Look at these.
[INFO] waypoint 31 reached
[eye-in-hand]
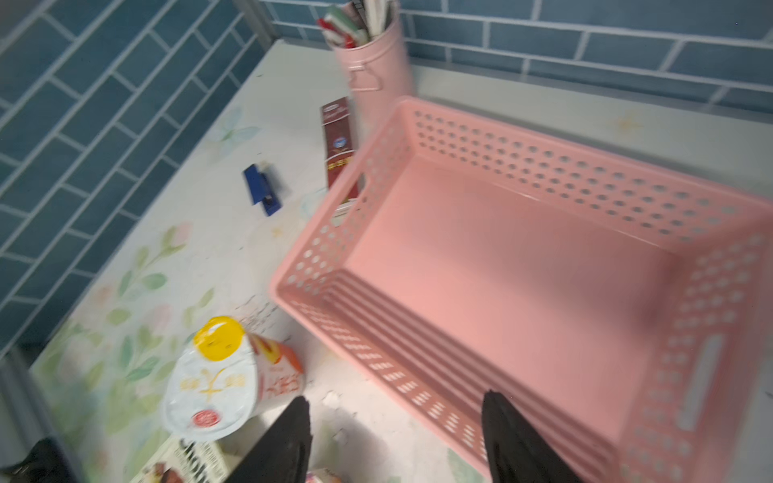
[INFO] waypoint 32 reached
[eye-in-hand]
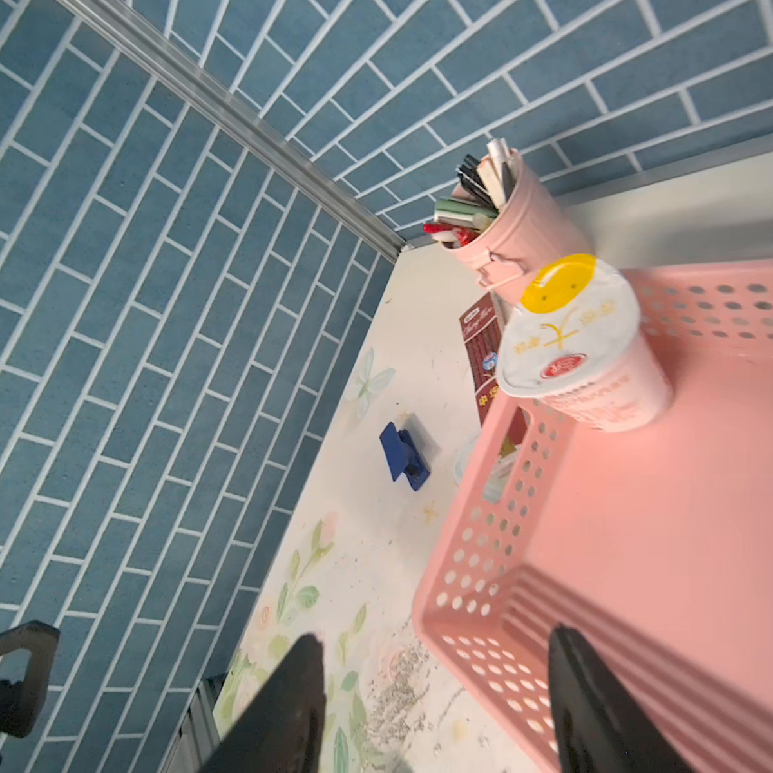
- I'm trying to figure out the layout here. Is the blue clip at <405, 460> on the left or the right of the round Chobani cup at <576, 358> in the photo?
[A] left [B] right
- A
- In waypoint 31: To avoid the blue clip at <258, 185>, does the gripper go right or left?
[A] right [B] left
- A
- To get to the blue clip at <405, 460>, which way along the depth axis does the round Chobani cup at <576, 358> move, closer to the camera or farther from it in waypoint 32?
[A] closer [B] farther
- B
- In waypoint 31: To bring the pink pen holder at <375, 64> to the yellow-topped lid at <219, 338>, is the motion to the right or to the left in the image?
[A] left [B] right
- A
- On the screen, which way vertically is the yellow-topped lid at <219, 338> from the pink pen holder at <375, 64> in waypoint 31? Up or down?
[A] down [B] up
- A
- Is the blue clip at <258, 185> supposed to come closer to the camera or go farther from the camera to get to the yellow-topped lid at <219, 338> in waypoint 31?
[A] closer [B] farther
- A
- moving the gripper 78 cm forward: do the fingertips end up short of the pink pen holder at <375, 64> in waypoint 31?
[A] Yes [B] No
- B
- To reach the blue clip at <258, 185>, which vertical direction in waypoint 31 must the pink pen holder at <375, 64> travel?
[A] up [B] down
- B
